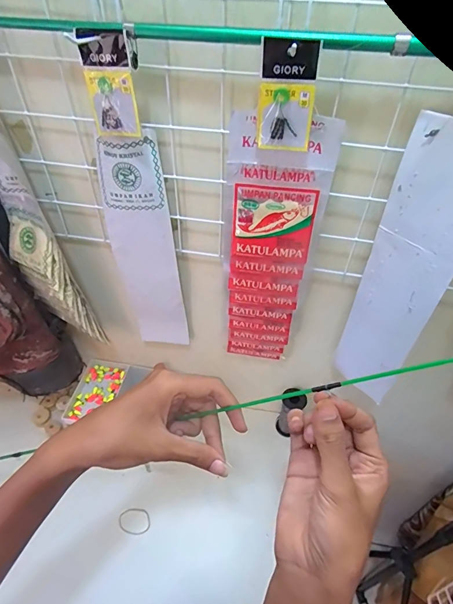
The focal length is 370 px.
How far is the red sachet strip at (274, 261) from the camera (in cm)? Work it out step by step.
Opposite edges: (277, 167), (263, 356)
Actual size ≈ 27.7 cm
Apparent size = √((277 - 263)² + (356 - 167)²) = 190 px
Depth = focal length · actual size / apparent size = 370 · 27.7 / 190 = 53.9 cm
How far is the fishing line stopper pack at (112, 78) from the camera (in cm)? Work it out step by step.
Opposite edges: (101, 32), (124, 137)
Actual size ≈ 10.8 cm
Apparent size = √((124 - 101)² + (137 - 32)²) = 107 px
Depth = focal length · actual size / apparent size = 370 · 10.8 / 107 = 37.3 cm
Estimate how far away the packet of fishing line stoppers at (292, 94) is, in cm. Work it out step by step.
Opposite edges: (292, 38), (282, 150)
Actual size ≈ 10.8 cm
Apparent size = √((292 - 282)² + (150 - 38)²) = 112 px
Depth = focal length · actual size / apparent size = 370 · 10.8 / 112 = 35.7 cm
